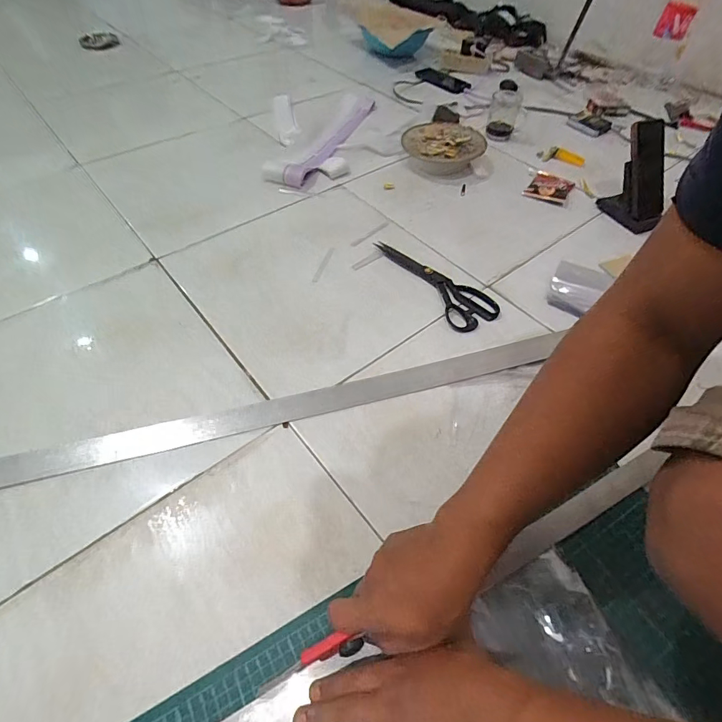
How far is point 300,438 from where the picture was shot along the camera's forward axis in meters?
0.494

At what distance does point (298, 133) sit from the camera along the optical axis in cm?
93.6

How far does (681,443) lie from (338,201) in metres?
0.721

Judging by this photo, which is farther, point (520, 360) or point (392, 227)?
point (392, 227)

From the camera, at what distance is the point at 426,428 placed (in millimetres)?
512

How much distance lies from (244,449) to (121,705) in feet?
0.794

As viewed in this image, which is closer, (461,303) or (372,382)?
(372,382)

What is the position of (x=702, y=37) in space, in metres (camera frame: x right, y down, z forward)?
(1.036, -0.983, 1.230)

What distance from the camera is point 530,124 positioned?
3.205 feet

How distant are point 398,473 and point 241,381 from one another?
24.0 centimetres

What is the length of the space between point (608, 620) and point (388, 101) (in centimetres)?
123.3

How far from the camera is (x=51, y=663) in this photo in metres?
0.359

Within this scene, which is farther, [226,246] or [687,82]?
[687,82]

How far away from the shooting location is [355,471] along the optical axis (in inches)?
18.63

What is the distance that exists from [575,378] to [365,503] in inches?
10.38

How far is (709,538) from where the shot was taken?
0.192 meters

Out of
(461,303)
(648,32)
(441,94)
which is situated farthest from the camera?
(648,32)

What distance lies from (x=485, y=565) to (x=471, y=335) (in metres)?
0.365

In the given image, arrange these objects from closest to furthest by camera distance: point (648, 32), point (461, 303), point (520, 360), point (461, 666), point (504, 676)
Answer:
1. point (504, 676)
2. point (461, 666)
3. point (520, 360)
4. point (461, 303)
5. point (648, 32)

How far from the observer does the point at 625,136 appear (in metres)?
1.045

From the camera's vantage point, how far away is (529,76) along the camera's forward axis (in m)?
1.271

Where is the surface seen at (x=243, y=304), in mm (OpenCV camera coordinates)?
(-180, -87, 622)

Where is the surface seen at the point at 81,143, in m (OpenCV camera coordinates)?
(-0.961, -0.747, 1.393)
